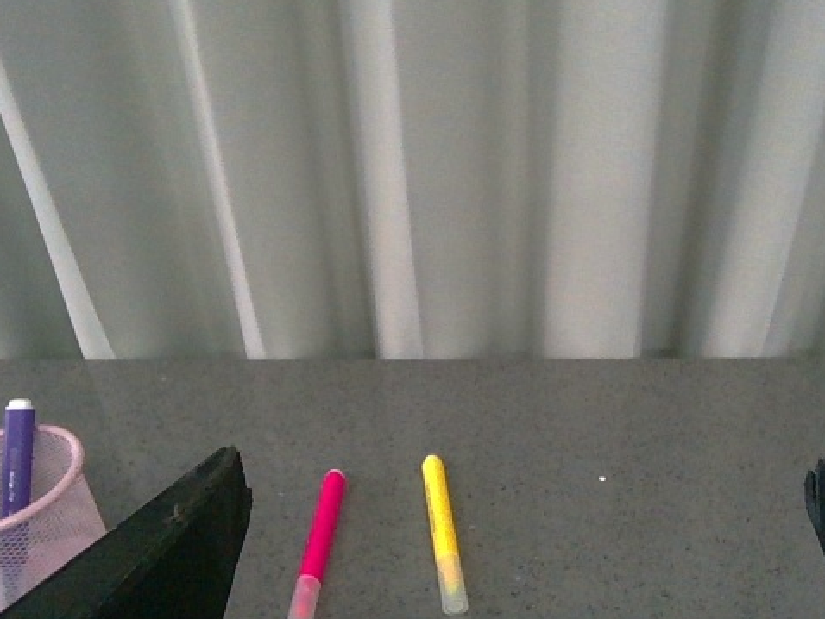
The forward offset of the pink pen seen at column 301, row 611 from the gripper's fingertips along the gripper's pointing direction is 18.7 cm.
Getting the TCP in line with the pink pen takes 10.3 cm left and 28.3 cm down.
